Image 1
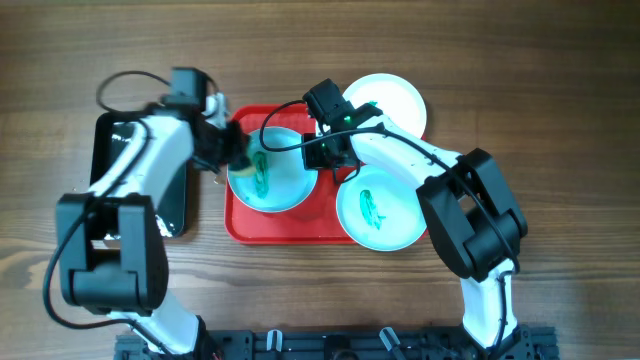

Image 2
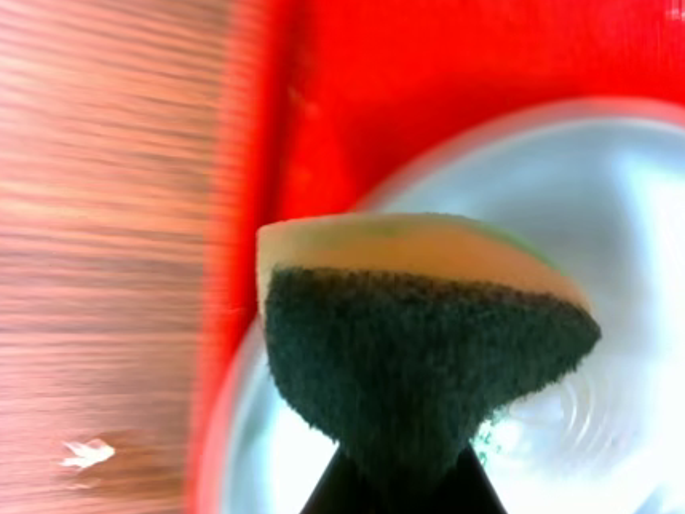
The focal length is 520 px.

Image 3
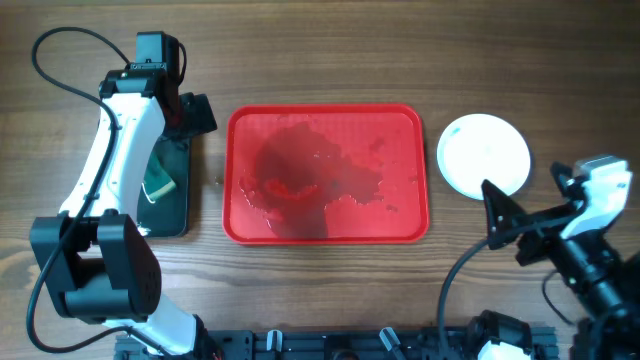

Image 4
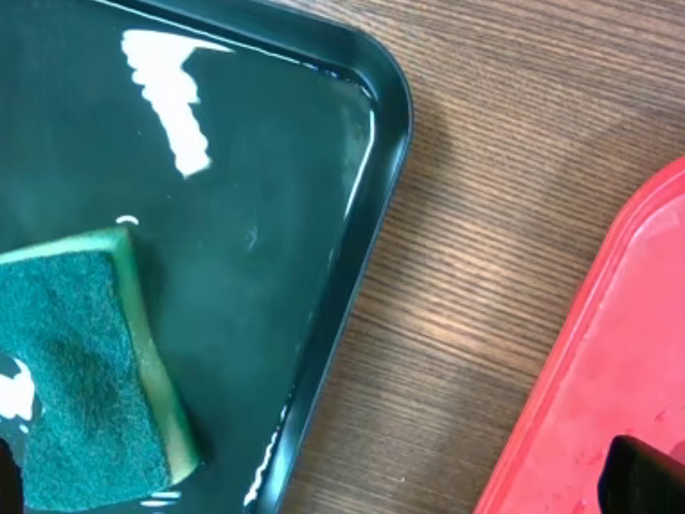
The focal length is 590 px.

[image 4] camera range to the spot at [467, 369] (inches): 8.3
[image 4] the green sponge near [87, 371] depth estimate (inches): 7.4
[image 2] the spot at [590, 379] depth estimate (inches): 6.0
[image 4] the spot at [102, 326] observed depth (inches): 7.3
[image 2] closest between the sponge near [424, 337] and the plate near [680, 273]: sponge
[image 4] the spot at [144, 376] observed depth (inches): 7.8
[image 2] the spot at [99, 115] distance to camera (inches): 4.3
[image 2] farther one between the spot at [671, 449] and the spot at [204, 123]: spot at [671, 449]
